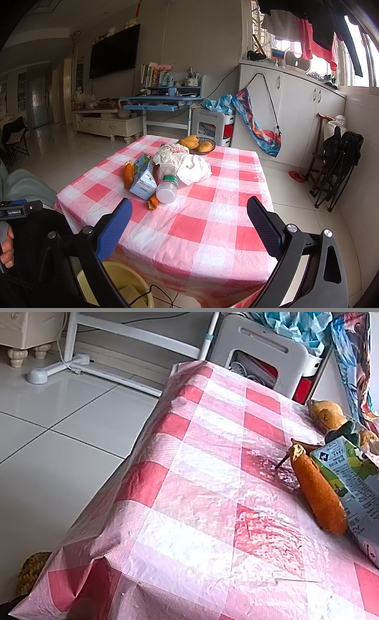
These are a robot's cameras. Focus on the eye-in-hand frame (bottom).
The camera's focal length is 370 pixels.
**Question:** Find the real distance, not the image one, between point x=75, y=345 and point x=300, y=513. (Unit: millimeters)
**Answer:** ~1632 mm.

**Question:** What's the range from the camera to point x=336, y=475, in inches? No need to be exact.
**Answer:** ~13 in.

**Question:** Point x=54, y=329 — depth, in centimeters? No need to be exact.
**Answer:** ~152 cm.

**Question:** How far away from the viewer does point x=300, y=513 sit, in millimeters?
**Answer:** ~301 mm.

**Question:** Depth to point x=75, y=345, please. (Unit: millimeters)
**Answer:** ~1667 mm.

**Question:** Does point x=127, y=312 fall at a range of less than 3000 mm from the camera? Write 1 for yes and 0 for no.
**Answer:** 1

